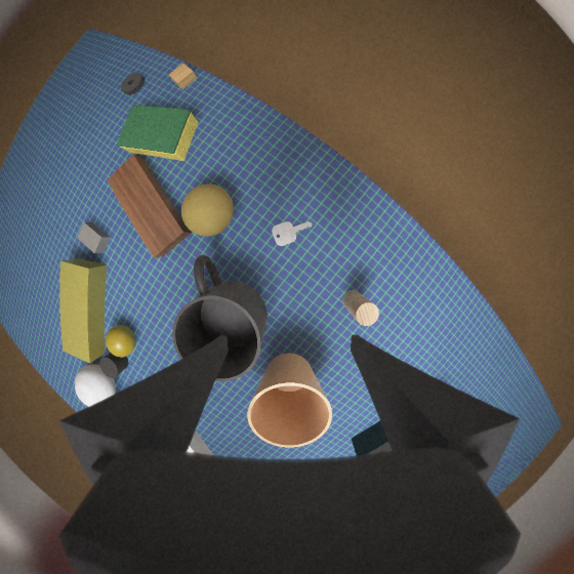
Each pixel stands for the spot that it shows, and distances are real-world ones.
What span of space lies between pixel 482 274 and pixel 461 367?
4.179 feet

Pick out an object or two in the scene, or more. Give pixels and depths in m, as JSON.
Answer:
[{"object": "cup", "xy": [289, 404], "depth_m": 0.308}, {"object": "ball", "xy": [207, 210], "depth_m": 0.242}, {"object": "sponge", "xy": [158, 131], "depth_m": 0.243}, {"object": "key", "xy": [287, 232], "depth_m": 0.298}, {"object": "block", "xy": [148, 206], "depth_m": 0.267}, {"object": "cylinder", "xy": [361, 308], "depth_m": 0.249}]

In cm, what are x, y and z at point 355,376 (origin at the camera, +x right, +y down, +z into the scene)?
(9.1, 11.9, 33.3)

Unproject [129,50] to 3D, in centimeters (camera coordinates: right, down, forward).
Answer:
(-24.7, -37.1, 24.6)

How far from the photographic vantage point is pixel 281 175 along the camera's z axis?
11.38 inches

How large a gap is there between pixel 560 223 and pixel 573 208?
0.30 m

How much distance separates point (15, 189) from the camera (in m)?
0.28

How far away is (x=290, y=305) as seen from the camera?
0.32 meters

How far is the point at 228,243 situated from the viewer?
303mm

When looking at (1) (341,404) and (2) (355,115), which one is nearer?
(1) (341,404)

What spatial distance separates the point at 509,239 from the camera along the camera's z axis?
1.21m

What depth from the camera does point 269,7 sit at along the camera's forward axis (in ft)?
3.17

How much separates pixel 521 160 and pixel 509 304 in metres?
0.96

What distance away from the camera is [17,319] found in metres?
0.32

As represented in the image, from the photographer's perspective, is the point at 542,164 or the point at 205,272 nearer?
the point at 205,272

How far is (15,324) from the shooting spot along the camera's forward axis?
324mm

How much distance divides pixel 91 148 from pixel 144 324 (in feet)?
0.89

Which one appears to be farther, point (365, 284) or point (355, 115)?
point (355, 115)
